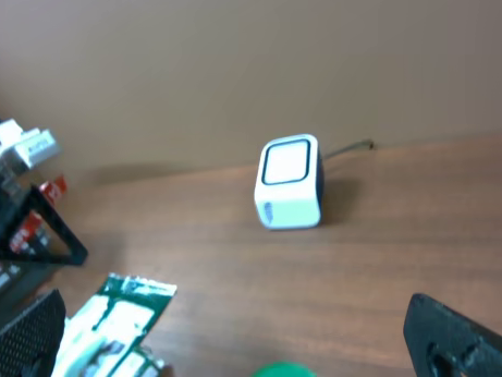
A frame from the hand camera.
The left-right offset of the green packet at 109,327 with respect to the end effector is 0.163 m left.
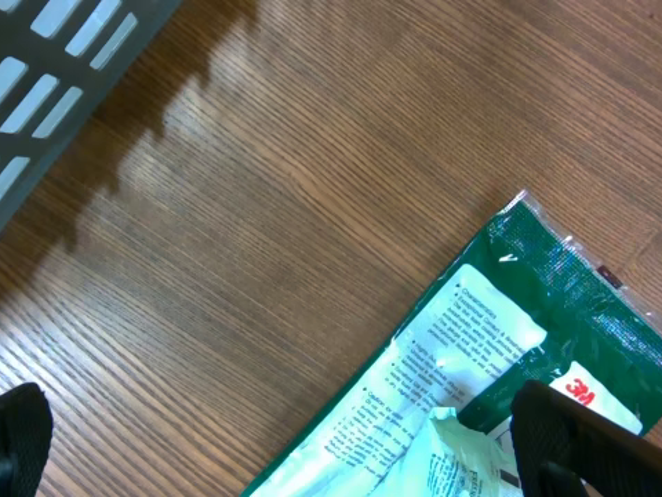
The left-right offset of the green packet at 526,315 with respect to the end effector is 0.120 m right.
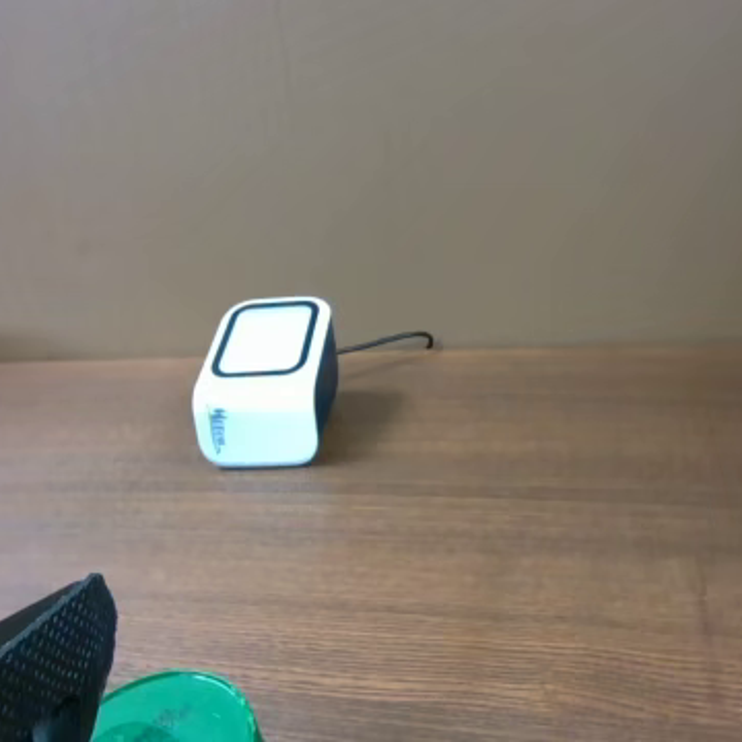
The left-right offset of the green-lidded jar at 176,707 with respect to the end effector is 0.082 m left.
